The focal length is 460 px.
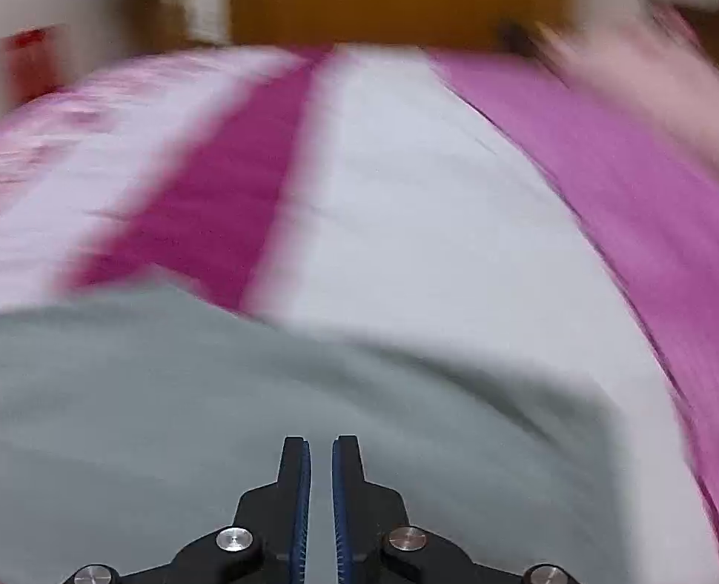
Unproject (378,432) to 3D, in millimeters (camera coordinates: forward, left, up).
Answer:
(220, -10, -70)

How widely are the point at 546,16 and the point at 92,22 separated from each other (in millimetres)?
2899

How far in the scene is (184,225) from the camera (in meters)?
0.410

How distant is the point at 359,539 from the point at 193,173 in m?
0.512

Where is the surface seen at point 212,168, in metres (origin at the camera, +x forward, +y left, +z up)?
(0.521, 0.175, 0.153)

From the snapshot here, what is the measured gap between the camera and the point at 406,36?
2.458 m

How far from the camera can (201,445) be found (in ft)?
0.679

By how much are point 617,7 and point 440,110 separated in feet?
6.804

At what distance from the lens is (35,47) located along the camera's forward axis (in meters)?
1.687

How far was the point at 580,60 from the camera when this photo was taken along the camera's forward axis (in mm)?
1212

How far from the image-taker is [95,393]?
227mm

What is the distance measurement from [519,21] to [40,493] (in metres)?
3.048

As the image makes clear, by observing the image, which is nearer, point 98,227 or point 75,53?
point 98,227

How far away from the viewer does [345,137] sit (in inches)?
24.23

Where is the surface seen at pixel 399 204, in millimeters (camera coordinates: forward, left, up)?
(449, -40, 87)

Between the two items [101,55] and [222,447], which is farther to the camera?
[101,55]

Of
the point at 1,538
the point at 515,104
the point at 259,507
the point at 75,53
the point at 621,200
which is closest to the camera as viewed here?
the point at 259,507

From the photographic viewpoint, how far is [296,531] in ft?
0.269

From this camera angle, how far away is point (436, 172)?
0.522m

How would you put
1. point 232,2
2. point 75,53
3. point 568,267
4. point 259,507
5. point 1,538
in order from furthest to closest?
point 232,2
point 75,53
point 568,267
point 1,538
point 259,507

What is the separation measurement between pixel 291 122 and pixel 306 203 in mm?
292

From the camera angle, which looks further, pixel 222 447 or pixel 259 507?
pixel 222 447

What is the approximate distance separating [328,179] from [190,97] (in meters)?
0.560
